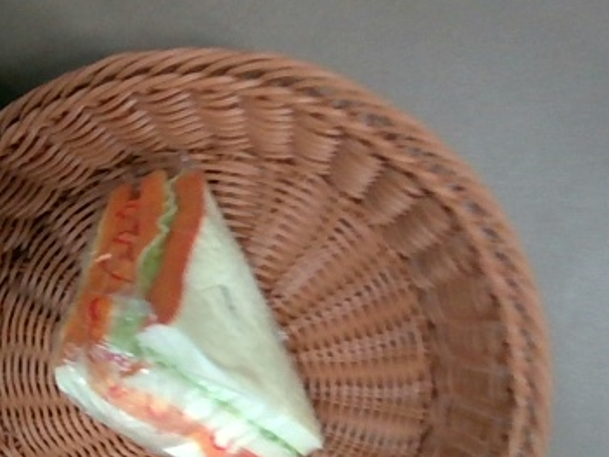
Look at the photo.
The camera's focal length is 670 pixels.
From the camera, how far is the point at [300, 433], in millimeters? Roughly 276 mm
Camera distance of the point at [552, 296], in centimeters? Roughly 33.4 cm
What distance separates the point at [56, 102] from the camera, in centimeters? Roughly 26.1 cm
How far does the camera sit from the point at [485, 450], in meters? Roughly 0.293 m
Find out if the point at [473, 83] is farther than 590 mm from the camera No
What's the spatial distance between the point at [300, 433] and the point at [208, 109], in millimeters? Roughly 139 mm
